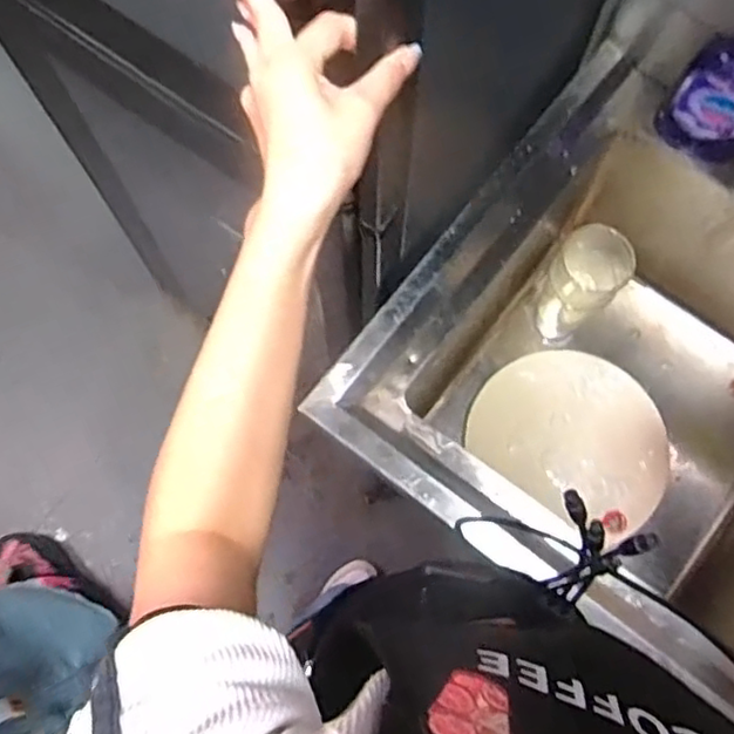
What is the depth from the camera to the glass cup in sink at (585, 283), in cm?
93.4
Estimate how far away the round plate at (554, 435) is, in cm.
95.8
